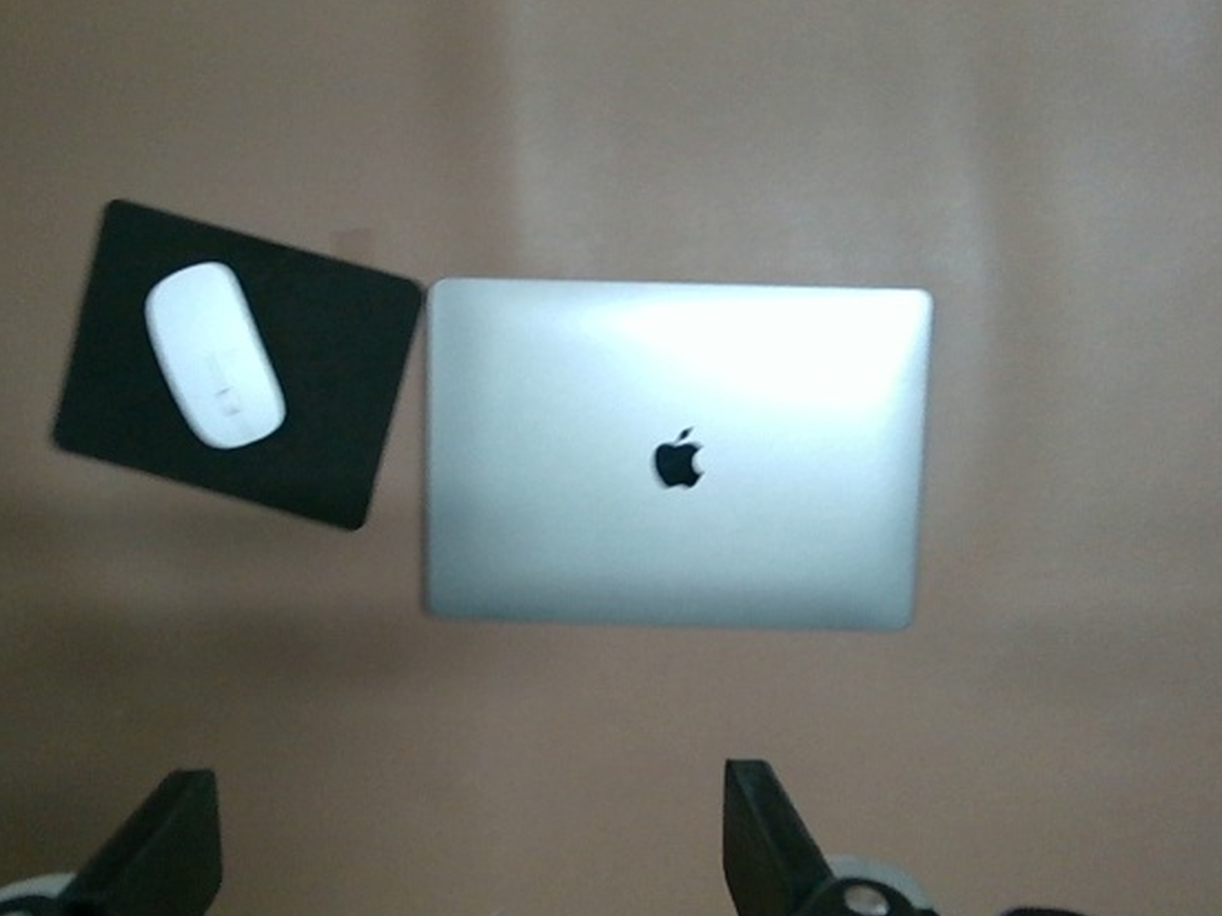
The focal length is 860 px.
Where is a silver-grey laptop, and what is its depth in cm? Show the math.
Pixel: (653, 453)
Edges: (429, 447), (921, 460)
Size in the image = √((921 - 429)² + (460 - 447)²) = 492 px
Real size ≈ 30.2 cm
Distance from the camera = focal length · real size / size in the image = 860 · 30.2 / 492 = 52.8 cm
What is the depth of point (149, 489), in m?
0.542
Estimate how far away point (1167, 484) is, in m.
0.529
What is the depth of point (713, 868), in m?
0.557
